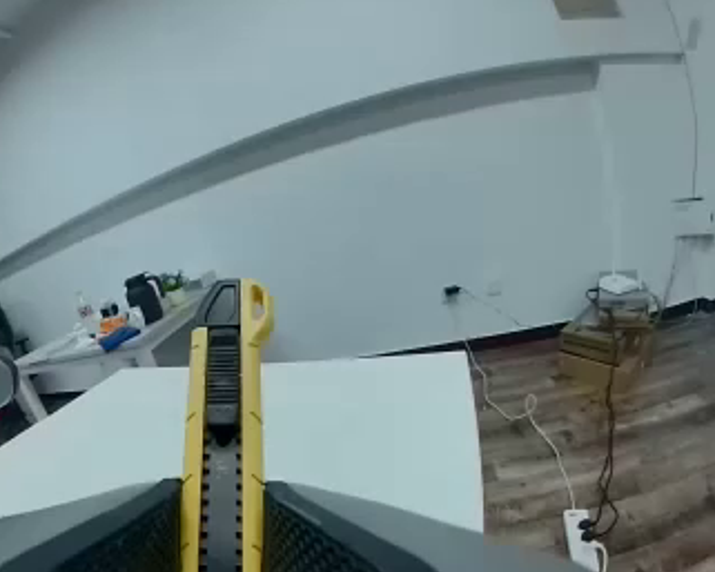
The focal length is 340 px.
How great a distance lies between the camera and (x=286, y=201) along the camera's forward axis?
1780 millimetres

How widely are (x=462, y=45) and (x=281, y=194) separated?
114.6 cm

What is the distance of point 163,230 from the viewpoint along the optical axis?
1.817m

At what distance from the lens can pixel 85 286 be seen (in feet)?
6.288

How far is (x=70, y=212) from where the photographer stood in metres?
1.677

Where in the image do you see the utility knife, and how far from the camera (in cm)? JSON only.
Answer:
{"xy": [219, 430], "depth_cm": 9.7}

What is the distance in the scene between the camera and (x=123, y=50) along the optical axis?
142.5 cm

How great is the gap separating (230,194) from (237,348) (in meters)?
1.855

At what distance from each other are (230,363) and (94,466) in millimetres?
457

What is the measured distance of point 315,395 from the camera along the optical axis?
0.478 meters

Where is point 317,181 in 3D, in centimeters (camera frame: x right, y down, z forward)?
(-18.9, -54.7, 175.2)

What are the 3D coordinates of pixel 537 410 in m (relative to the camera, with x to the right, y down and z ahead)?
(0.795, 0.499, 1.413)

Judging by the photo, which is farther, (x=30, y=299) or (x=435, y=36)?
(x=30, y=299)

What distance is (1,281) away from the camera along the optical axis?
1914mm

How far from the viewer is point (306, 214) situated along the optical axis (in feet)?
5.909

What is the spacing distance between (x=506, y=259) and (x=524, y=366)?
545mm

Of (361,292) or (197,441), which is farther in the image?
(361,292)
